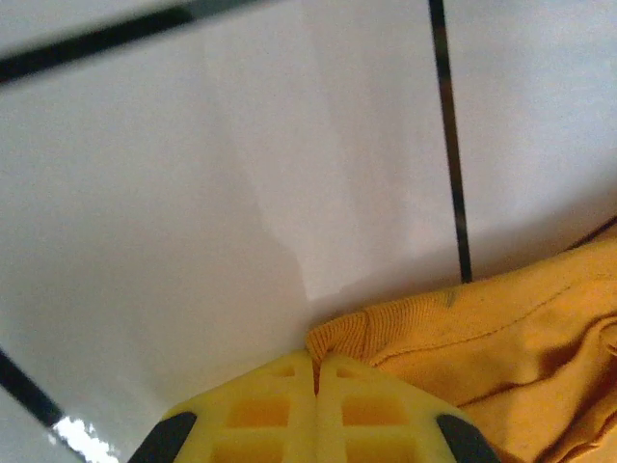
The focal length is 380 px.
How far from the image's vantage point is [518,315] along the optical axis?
11.2 cm

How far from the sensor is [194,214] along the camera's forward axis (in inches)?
2.73

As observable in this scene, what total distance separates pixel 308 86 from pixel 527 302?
0.297 feet

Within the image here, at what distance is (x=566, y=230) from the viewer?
0.124 metres

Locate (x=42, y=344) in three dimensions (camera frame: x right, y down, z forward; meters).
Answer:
(-0.046, 0.019, 0.066)

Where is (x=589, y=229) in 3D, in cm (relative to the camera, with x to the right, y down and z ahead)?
(9.8, -0.2, 13.0)

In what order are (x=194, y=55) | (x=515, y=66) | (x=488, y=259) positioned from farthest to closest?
(x=488, y=259), (x=515, y=66), (x=194, y=55)

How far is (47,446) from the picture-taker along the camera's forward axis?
7.3 cm

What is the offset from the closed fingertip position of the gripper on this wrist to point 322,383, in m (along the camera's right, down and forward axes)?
(0.002, -0.005, -0.019)

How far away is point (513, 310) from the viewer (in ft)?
0.362

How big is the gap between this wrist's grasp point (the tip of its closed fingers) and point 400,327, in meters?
0.025

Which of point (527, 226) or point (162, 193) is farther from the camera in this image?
point (527, 226)

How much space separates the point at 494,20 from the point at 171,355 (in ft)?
0.327

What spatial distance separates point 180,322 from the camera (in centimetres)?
7.6

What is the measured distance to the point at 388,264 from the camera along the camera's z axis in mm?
95

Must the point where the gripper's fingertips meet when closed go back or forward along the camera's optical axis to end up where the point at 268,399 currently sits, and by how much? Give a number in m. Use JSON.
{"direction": "back", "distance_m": 0.022}

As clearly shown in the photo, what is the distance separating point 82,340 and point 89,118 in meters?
0.039

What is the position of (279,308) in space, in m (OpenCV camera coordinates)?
(-0.006, 0.017, 0.085)

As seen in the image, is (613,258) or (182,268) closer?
(182,268)

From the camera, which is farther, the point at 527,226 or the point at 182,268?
the point at 527,226

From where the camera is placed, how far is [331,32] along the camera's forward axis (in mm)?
69

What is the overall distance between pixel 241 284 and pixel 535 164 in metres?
0.088

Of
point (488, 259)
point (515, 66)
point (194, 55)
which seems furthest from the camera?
point (488, 259)

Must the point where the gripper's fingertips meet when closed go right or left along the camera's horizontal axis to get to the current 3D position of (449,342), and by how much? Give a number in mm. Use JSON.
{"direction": "right", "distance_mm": 38}

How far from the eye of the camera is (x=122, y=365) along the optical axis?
74 millimetres

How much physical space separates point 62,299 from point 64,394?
20 mm

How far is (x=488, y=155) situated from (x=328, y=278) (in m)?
0.052
